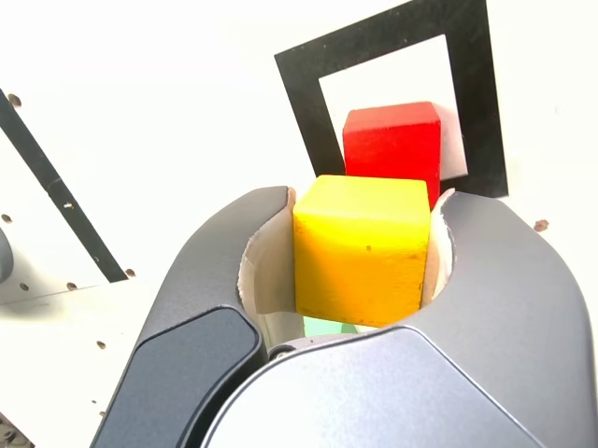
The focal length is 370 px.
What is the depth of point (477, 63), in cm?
16.7
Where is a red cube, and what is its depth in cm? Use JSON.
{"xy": [392, 147], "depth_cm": 15.3}
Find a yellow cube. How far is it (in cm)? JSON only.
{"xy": [363, 248], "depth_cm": 10.2}
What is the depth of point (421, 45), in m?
0.168
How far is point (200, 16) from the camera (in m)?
0.181
